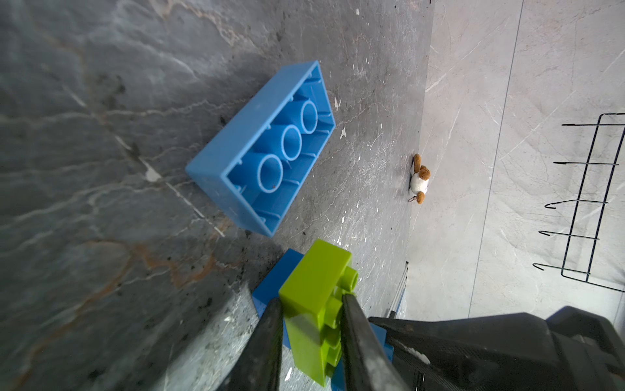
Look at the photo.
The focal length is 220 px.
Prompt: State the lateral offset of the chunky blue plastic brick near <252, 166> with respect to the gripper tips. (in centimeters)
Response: Estimate: 1.9 cm left.

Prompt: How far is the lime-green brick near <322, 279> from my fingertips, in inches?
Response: It measures 0.6 in.

